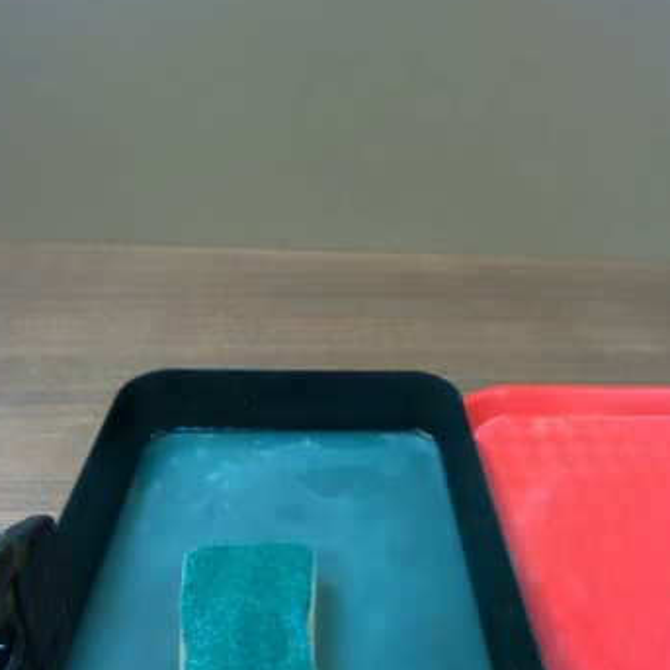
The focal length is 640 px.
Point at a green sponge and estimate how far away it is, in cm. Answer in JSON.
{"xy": [249, 585], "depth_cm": 24.9}
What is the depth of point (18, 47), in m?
0.511
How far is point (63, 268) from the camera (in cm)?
54.9
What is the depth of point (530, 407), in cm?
40.1
